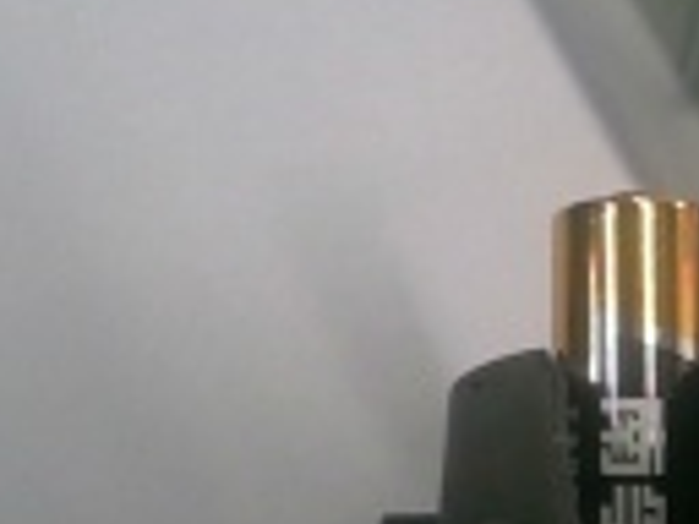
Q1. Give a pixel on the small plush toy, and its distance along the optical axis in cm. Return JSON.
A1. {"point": null, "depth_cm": null}

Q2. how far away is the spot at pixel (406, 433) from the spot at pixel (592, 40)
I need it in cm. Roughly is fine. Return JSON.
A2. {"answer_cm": 7}

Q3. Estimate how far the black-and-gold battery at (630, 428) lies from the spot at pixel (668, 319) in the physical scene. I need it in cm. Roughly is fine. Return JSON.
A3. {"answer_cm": 1}

